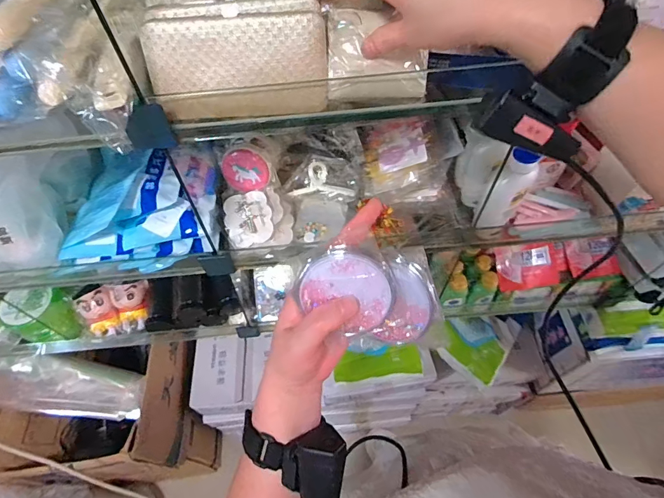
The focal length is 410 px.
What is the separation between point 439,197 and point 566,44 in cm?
37.9

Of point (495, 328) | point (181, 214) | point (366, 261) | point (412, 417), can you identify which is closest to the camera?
point (366, 261)

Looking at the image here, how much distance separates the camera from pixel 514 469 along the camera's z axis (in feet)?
0.877

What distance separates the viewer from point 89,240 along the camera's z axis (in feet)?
1.828

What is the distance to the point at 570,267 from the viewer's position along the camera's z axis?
30.22 inches

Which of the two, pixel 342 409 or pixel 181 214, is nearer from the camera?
pixel 181 214

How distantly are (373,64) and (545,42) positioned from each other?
0.475 feet

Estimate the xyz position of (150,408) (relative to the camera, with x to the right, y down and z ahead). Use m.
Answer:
(-0.397, 0.347, 0.876)

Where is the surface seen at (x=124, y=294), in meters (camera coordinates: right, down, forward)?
(-0.393, 0.086, 0.759)

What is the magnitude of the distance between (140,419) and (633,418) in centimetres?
123.7

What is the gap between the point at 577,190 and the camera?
0.610 meters

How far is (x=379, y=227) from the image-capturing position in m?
0.568

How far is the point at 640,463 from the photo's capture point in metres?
1.099

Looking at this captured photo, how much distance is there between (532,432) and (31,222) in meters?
1.444

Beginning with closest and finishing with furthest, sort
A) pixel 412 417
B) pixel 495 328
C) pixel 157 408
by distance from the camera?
pixel 157 408 → pixel 495 328 → pixel 412 417

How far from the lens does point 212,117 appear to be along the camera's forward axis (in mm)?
376

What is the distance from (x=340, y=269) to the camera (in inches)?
11.15

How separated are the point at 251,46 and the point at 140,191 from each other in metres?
0.292

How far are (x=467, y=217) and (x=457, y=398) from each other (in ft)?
2.377

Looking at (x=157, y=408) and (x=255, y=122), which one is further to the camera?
(x=157, y=408)

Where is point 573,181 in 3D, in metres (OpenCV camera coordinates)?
(0.350, -0.099, 0.603)

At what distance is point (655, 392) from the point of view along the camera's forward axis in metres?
1.056
